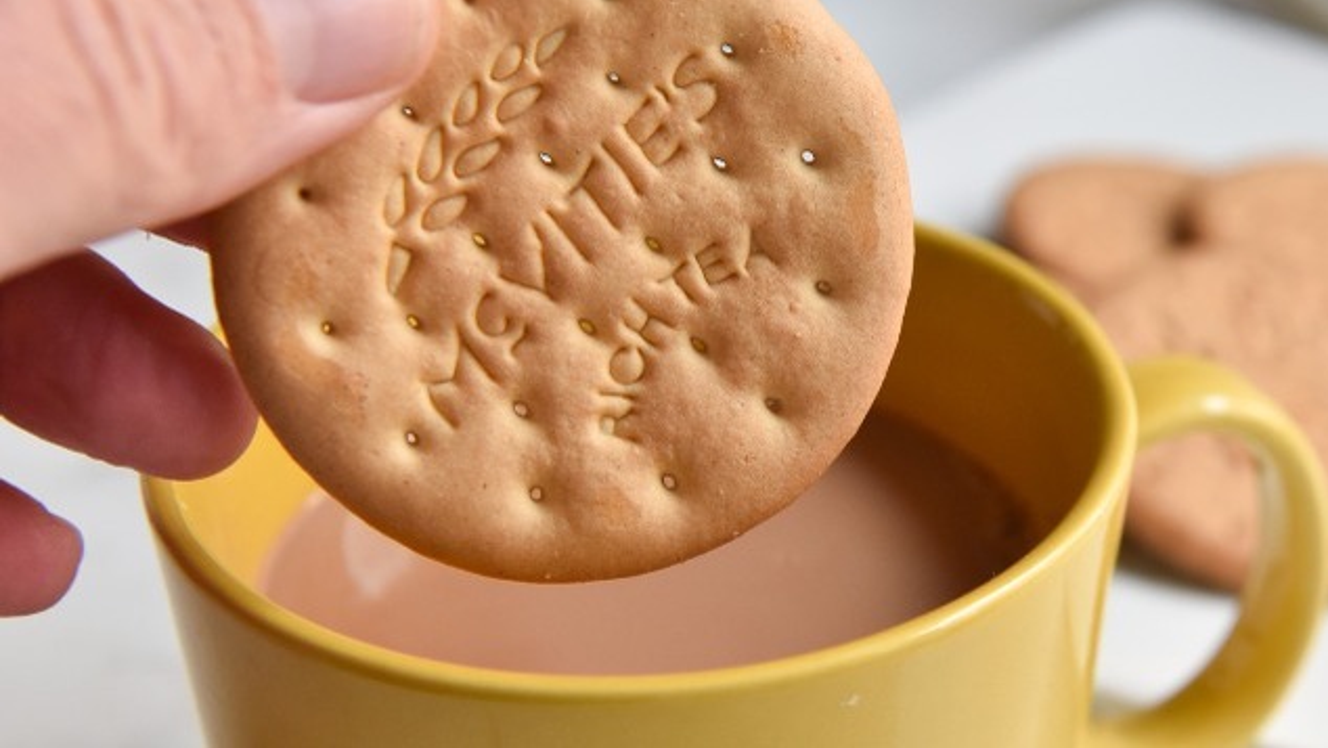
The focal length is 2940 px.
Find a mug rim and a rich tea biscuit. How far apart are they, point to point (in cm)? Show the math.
Mug rim: pixel (727, 675), depth ≈ 26.3 cm
Rich tea biscuit: pixel (583, 250), depth ≈ 28.4 cm
Difference across the image ≈ 4.1 cm
Depth difference = 28.4 - 26.3 = 2.1 cm
Straight-line distance = √(difference across the image² + depth difference²) = √(4.1² + 2.1²) = 4.6 cm
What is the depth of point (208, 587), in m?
0.276
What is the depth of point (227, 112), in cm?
26.5
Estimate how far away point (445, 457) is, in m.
0.281
